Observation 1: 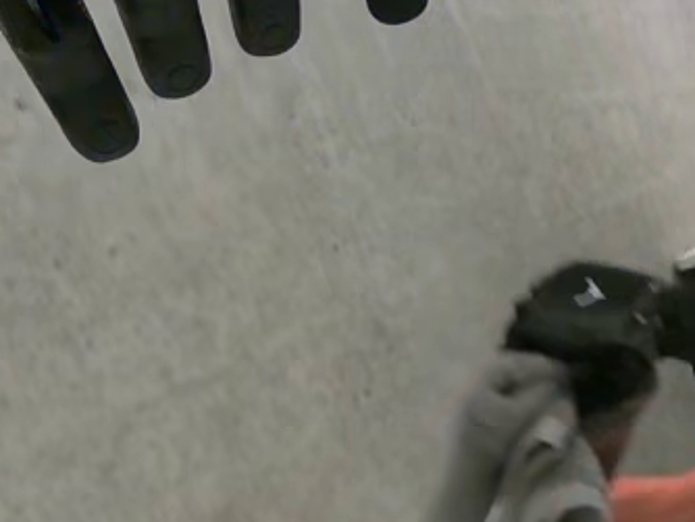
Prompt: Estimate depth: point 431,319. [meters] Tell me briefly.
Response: 1.091 m or so.

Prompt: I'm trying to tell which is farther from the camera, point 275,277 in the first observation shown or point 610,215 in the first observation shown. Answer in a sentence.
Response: Point 610,215 in the first observation shown, it's more distant.

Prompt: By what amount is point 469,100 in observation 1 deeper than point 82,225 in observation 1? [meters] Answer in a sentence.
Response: That's about 0.530 m.

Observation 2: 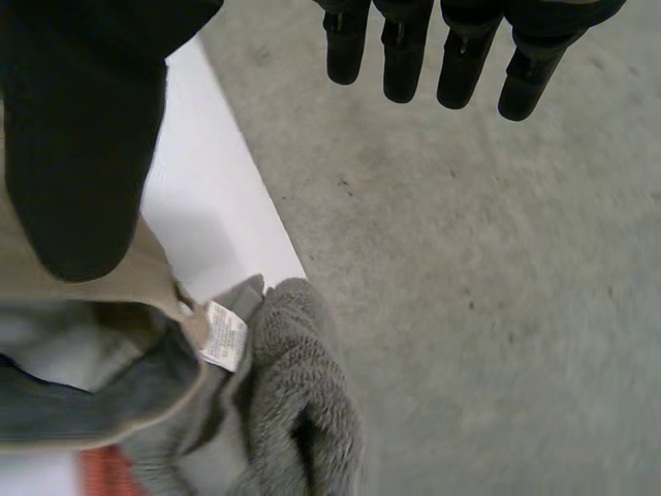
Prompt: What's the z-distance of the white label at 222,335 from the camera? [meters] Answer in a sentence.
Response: It's 0.240 m away.

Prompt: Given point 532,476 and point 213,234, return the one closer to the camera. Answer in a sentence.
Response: The closer one is point 213,234.

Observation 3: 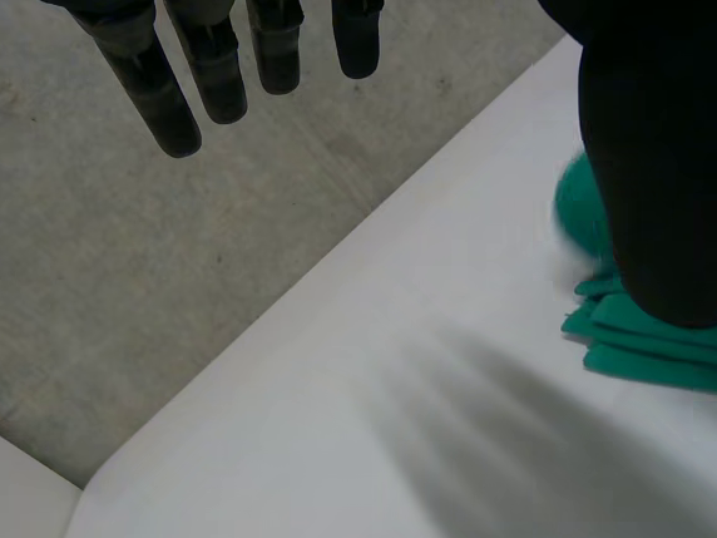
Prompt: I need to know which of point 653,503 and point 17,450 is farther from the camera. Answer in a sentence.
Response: My answer is point 17,450.

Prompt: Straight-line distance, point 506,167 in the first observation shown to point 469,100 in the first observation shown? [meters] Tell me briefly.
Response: Estimated: 0.122 m.

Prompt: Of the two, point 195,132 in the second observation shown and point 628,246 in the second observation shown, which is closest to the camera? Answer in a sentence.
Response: The closer one is point 195,132 in the second observation shown.

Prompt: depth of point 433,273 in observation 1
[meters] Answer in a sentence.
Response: It's about 1.124 m away.

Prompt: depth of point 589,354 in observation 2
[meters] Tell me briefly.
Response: Roughly 0.571 m.

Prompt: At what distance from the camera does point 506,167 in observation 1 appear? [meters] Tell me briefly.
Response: Roughly 1.334 m.

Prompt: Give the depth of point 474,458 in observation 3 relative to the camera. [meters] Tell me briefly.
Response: 0.262 m from the camera.

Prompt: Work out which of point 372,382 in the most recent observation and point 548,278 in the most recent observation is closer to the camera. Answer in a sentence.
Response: Point 548,278 in the most recent observation is the nearer one.

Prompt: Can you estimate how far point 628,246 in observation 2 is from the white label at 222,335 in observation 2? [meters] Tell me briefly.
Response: Approximately 0.539 m.

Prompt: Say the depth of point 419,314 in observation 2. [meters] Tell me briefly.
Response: Looks like 0.602 m.

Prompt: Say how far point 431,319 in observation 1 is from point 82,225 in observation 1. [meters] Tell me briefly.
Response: About 0.483 m, straight-line.

